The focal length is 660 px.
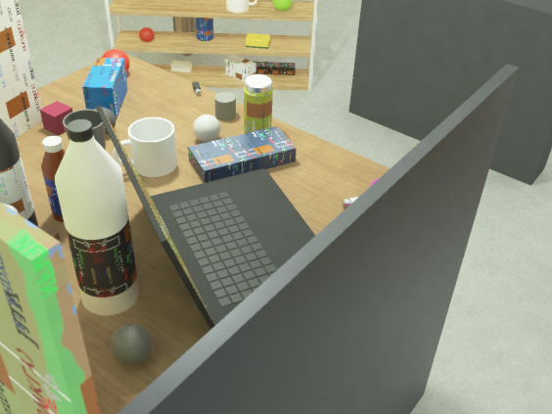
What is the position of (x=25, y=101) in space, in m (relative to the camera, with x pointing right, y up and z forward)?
(-0.513, 0.217, 1.355)

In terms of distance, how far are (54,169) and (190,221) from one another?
0.242 m

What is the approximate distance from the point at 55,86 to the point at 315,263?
1.048 metres

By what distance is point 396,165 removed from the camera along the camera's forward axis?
84.0 cm

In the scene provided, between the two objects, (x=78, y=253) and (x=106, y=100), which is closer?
(x=78, y=253)

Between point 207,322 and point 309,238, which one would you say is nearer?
point 207,322

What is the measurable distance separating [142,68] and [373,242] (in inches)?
38.57

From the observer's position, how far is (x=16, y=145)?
3.409ft

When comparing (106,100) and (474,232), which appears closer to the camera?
(106,100)

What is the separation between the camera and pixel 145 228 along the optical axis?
3.802 ft

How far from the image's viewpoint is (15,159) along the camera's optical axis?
1.039 meters

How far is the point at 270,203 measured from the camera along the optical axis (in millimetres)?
1206

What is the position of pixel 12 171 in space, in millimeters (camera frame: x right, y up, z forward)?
(-416, 55, 1041)

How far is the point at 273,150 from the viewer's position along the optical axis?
4.262ft

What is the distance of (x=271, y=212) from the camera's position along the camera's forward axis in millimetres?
1184

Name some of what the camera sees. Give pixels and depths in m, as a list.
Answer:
- block (55, 116): 1.347 m
- laptop (221, 233): 1.135 m
- mug (151, 152): 1.239 m

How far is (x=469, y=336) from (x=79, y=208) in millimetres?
1248

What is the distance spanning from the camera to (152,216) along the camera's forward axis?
0.851 m
